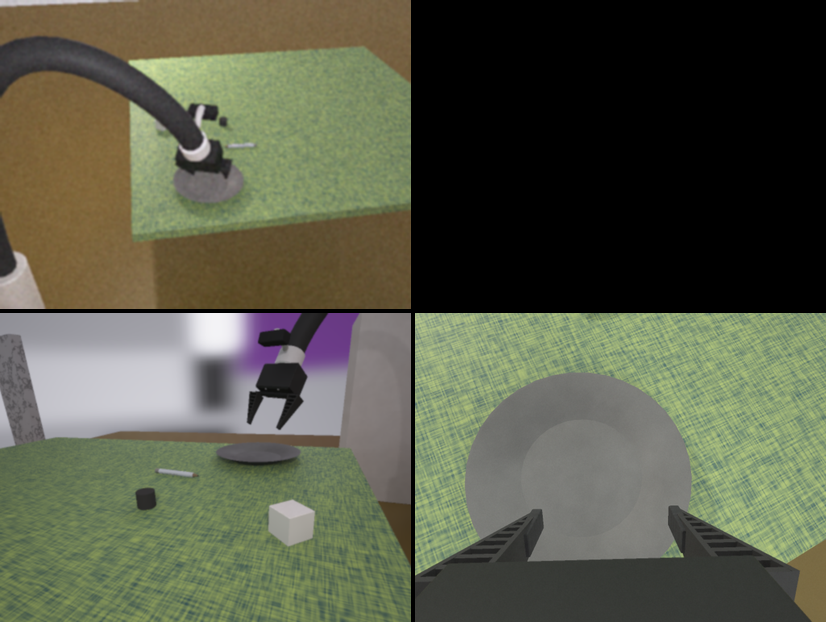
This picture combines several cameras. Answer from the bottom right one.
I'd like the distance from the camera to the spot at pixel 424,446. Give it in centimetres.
23.7 centimetres
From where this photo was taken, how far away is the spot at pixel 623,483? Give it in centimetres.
24.5 centimetres
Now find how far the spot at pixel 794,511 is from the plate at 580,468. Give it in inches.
8.0 inches
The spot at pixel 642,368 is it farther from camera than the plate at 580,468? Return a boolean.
True
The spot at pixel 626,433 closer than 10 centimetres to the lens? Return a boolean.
False
